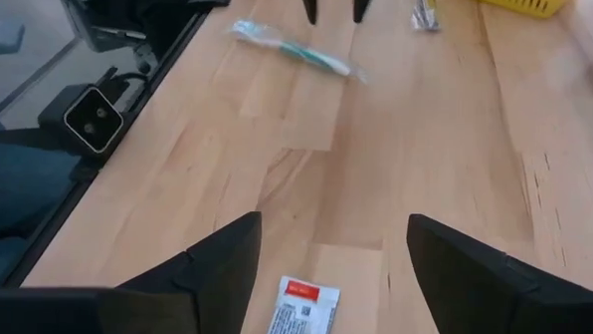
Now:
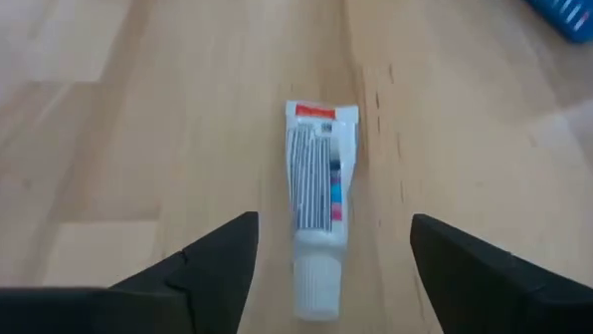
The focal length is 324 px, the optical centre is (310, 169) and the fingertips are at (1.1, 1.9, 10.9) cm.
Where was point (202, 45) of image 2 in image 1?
[395, 131]
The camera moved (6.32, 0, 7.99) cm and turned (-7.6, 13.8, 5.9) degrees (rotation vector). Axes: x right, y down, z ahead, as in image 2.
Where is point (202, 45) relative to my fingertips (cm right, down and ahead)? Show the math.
Match in image 1: (395, 131)
Lens distortion: small
Without the rotation = (395, 131) rotated by (7.6, -13.8, -5.9) degrees = (310, 84)
Shift in x = 310 - 202 = 108 px
Pixels from centre = 310 - 310 = 0 px
Depth = (focal length * move right - pixels from centre * move ahead) / shift = (324 * 6.32 - 0 * 7.99) / 108 = (2047.68 - 0) / 108 = 2047.68 / 108 = 19.0 cm
Right of the camera = (x - centre x) * depth / focal length = (202 - 310) * 19.0 / 324 = -6.3 cm
Down from the camera = (y - centre y) * depth / focal length = (45 - 169) * 19.0 / 324 = -7.3 cm
From the fingertips = (right, down, depth) - fingertips = (-6.3, -7.3, 19.0) - (1.1, 1.9, 10.9) = (-7.4, -9.2, 8.1) cm
Would closing now pinch that exact spot? no
